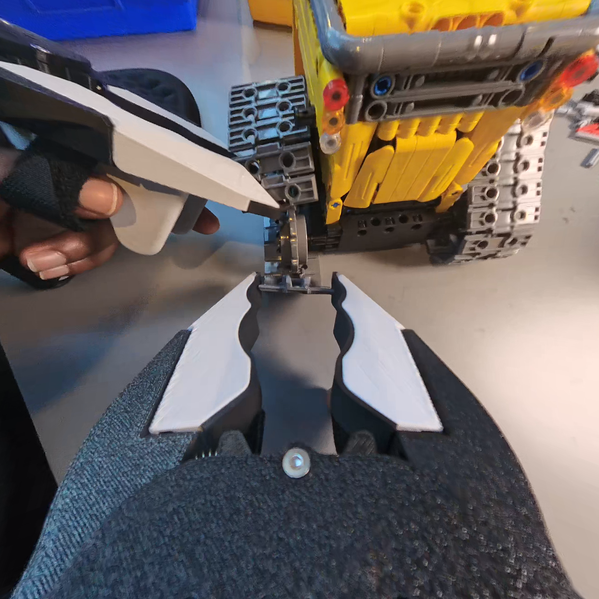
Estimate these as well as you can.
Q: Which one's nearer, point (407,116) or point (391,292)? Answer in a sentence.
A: Of point (407,116) and point (391,292), the one in front from the camera's view is point (407,116).
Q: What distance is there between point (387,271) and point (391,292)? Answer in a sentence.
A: The vector from point (387,271) to point (391,292) has a length of 0.6 inches.
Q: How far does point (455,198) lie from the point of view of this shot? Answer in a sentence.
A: Seen from the camera, point (455,198) lies at a depth of 5.3 inches.
